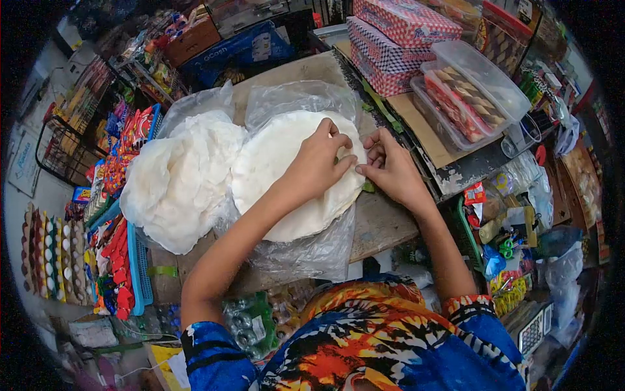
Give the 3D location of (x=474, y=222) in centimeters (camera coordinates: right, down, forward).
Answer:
(51.6, 7.7, 47.6)

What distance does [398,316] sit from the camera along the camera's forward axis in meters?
0.211

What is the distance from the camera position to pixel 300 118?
363 millimetres

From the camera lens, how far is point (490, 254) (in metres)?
0.381

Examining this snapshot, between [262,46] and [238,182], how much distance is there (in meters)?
1.642

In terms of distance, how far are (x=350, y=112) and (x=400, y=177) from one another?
0.165 metres

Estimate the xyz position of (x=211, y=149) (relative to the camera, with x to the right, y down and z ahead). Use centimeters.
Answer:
(-19.8, -9.7, 34.9)

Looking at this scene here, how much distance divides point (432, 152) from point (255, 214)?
307 millimetres

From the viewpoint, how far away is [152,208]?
306 mm

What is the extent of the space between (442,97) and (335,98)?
200mm

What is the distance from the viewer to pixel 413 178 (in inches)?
9.76

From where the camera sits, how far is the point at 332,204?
11.50 inches

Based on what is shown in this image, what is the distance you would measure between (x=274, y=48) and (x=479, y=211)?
74.26 inches

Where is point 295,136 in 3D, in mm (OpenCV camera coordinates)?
(-30, -114, 356)

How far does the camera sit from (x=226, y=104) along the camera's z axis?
1.344 ft

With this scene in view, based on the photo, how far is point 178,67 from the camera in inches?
43.29

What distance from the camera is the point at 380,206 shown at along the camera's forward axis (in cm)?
31.0

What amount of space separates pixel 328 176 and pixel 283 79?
318 mm
